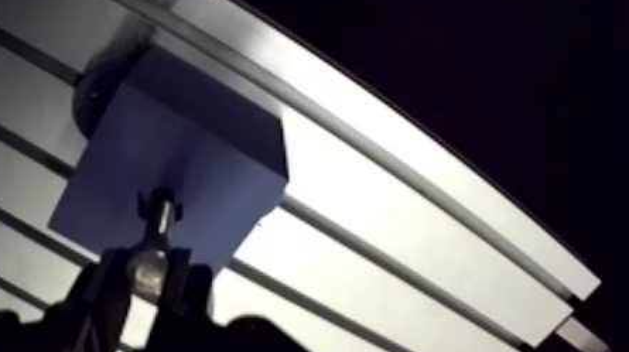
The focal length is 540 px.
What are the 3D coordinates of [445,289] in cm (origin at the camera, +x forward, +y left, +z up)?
(32.7, -8.3, -6.9)

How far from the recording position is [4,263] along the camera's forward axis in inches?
11.53

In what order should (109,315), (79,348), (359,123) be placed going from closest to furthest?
1. (79,348)
2. (109,315)
3. (359,123)

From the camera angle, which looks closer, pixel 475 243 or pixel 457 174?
pixel 457 174

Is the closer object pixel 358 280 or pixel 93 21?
pixel 93 21

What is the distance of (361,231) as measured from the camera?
11.93 inches

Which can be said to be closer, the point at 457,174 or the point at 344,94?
the point at 344,94

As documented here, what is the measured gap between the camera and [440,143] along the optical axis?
0.288 meters

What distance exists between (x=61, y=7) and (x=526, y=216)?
28.2 centimetres

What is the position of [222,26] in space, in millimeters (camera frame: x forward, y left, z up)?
(248, 42, 71)

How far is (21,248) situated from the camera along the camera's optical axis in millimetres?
290

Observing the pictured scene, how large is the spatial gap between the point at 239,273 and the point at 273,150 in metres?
0.113

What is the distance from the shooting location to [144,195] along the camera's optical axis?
205mm

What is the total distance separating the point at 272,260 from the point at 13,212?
0.155 metres

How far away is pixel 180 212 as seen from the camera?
209mm

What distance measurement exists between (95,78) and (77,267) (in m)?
0.123

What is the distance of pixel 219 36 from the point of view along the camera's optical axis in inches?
9.82

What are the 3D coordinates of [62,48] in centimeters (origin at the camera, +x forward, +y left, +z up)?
(24.3, 12.3, 6.5)

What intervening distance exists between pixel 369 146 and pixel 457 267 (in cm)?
9.7

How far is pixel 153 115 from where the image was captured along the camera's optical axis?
0.193m

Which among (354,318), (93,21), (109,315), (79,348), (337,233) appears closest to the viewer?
(79,348)

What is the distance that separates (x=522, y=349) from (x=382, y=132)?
209 mm

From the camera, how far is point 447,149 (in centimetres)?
28.9
